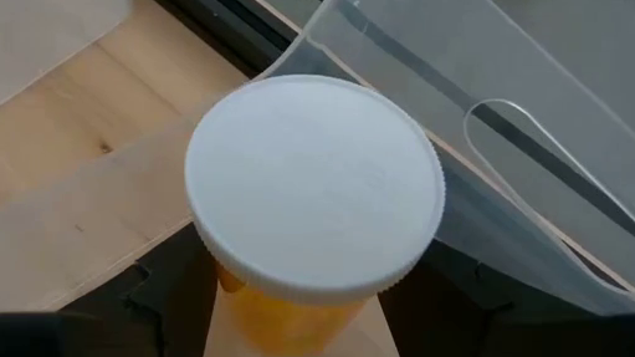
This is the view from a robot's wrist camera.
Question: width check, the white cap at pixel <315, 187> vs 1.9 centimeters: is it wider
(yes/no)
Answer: yes

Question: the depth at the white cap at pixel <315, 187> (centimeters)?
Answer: From the lens, the white cap at pixel <315, 187> is about 6.7 centimeters away.

